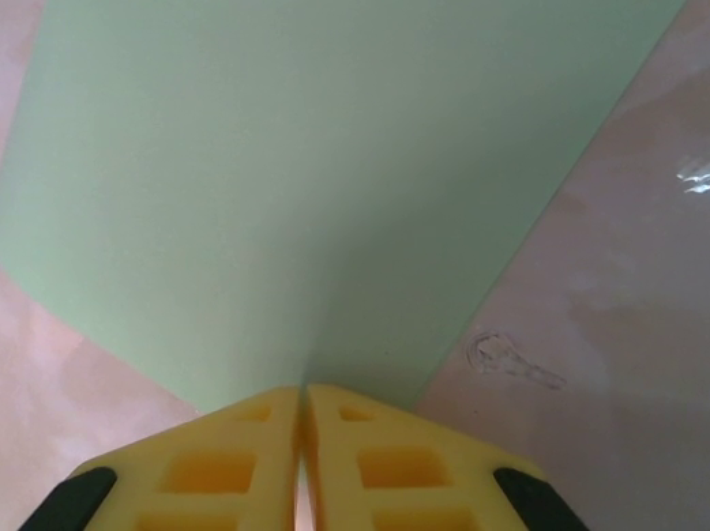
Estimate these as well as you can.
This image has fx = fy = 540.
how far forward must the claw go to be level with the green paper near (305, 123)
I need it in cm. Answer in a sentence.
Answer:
Looking down the gripper's axis, the fingertips are behind the green paper near (305, 123) by 1.5 centimetres.
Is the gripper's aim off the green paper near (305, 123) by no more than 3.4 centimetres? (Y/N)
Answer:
N
